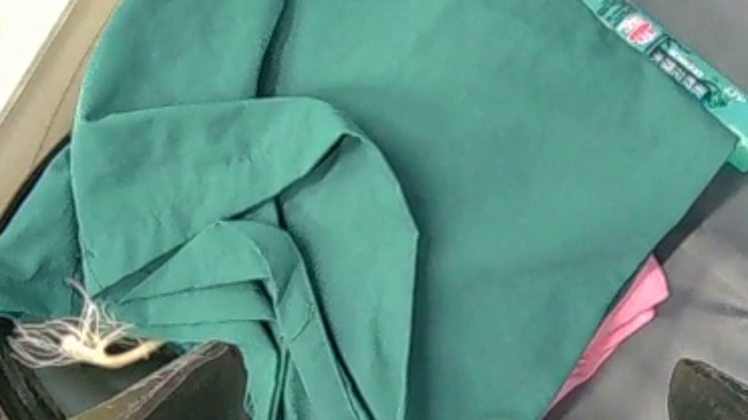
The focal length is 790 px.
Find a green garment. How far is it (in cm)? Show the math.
Location: (364, 159)
Edge pixels: (112, 21), (575, 361)
Size in the image = √((575 − 112)² + (361 − 21)²) = 574 px
True size ≈ 24.1 cm
Depth = focal length × true size ÷ size in the image = 790 × 24.1 ÷ 574 = 33.2 cm
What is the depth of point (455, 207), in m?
0.34
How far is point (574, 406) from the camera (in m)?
0.39
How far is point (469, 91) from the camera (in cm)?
34.1
